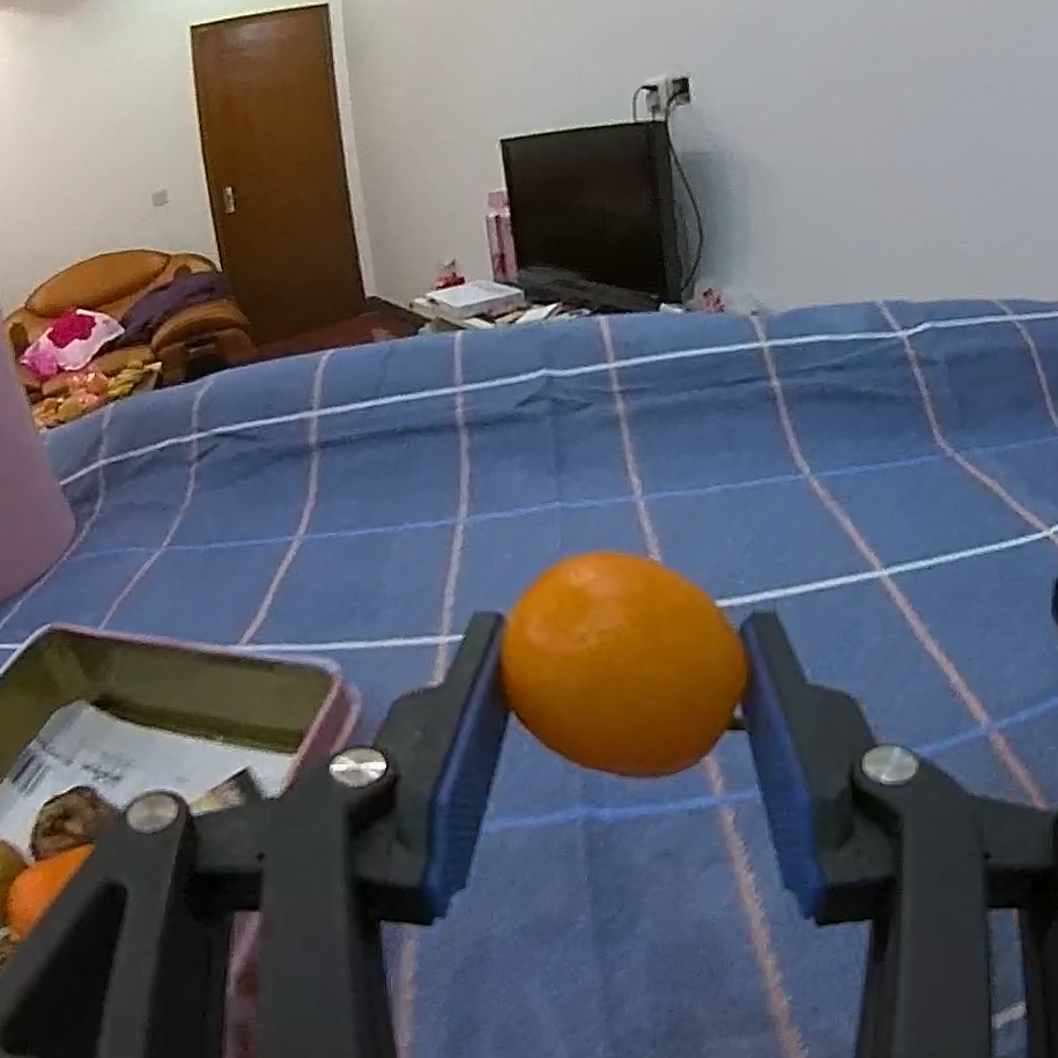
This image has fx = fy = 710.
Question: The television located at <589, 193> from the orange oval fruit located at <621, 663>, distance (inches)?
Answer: 71.0 inches

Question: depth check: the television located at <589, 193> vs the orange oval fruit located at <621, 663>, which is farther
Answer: the television

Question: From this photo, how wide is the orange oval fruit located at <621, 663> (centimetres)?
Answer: 3.7 centimetres

